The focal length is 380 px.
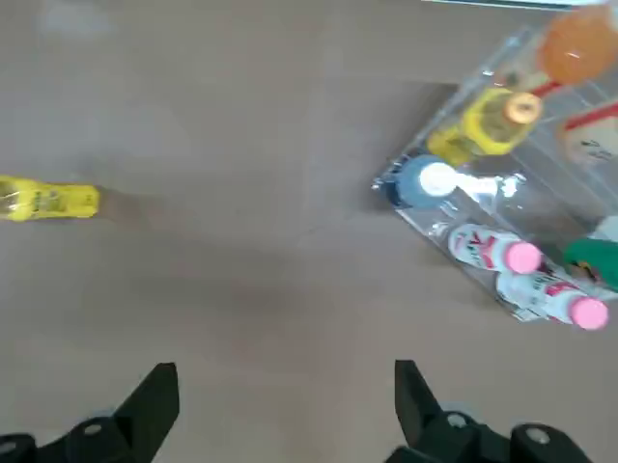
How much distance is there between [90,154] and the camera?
683mm

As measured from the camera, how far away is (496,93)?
370 mm

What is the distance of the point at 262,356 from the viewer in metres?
0.691

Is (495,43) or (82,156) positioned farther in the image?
(82,156)

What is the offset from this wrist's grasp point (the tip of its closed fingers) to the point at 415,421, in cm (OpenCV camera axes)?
(3.9, 0.0, -4.7)

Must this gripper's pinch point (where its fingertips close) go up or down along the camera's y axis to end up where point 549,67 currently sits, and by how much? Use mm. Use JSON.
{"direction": "up", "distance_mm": 209}

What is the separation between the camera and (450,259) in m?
0.663

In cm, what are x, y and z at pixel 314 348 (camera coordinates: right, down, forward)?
(0.7, 21.2, 68.5)

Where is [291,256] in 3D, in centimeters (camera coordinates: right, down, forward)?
(-3.4, 4.1, 67.6)

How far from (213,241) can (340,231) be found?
9.06 inches

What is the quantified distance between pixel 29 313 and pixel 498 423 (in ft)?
2.962

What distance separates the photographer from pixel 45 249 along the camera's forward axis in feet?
2.296

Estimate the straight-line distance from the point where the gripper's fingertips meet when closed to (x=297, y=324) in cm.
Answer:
54.0

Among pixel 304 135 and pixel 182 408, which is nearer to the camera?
pixel 304 135

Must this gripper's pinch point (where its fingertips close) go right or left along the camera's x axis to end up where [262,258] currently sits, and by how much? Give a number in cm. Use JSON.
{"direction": "left", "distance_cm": 7.8}

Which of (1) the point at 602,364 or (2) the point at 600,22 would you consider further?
(1) the point at 602,364

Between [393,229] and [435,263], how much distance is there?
98 millimetres

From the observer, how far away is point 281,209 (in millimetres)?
671

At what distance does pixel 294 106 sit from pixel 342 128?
0.094 metres

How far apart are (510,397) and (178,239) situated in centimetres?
67.0

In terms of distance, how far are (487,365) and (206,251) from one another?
55.0 centimetres

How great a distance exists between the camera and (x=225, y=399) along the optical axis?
27.55 inches

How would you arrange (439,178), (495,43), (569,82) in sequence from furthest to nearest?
(495,43), (439,178), (569,82)

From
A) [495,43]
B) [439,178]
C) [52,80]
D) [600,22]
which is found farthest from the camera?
[52,80]

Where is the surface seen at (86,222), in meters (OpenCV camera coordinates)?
(-0.417, -0.020, 0.692)

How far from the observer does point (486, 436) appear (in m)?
0.095

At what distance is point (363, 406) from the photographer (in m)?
0.687
